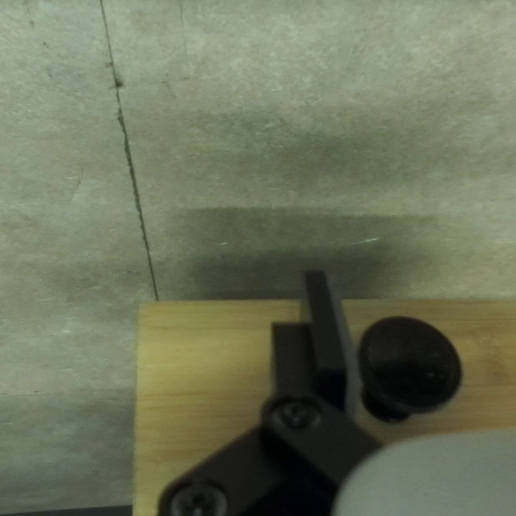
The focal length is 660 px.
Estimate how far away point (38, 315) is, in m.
0.375
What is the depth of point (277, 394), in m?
0.112
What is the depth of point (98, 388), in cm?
46.1
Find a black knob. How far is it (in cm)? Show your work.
Location: (412, 364)
Endpoints: (405, 317), (414, 414)
Size in pixels = √((414 - 405)² + (414 - 317)²) = 97 px
Real size ≈ 2.9 cm
Depth = focal length × real size / size in pixels = 660 × 2.9 / 97 = 19.7 cm
